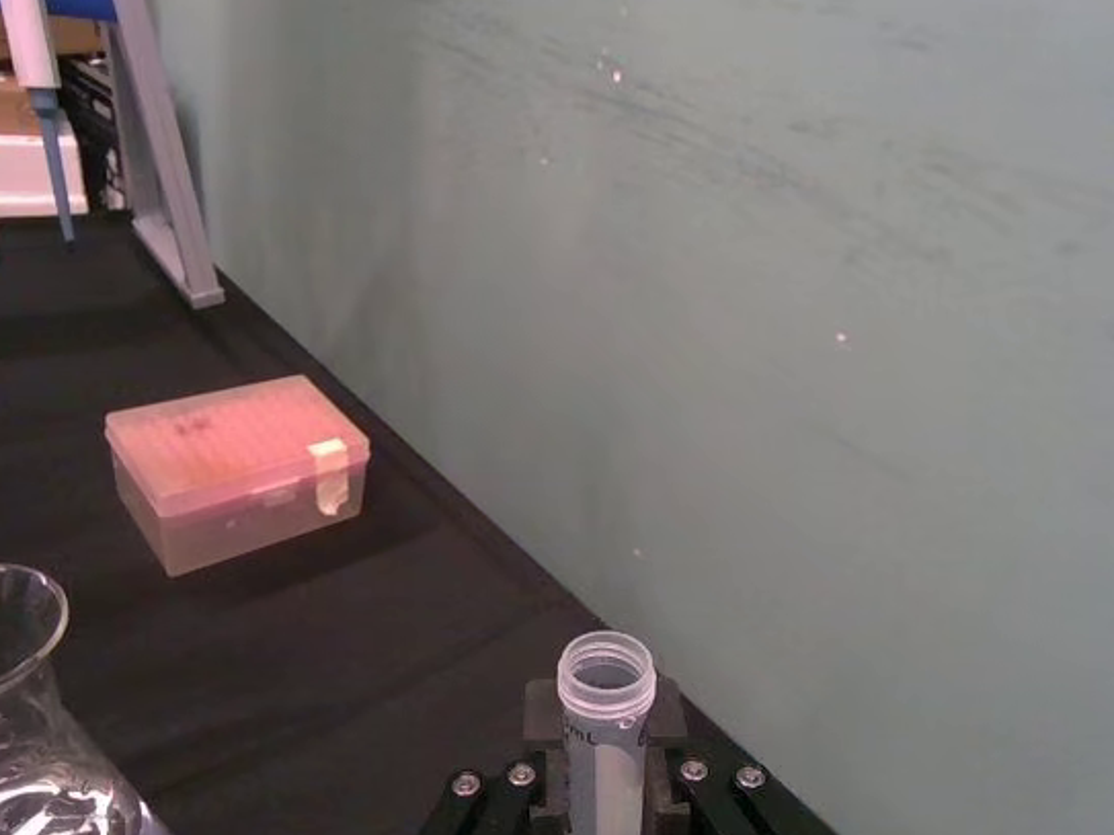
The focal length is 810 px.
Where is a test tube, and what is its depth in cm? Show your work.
Position in the image: (606, 667)
Opposite edges: (567, 749), (645, 749)
Size in pixels = 645 - 567 = 78 px
Physical size: about 1.4 cm
Distance from the camera = focal length * physical size / size in pixels = 810 * 1.4 / 78 = 14.5 cm
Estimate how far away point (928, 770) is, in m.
0.740
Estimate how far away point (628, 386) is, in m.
0.881
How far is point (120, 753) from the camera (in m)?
0.335
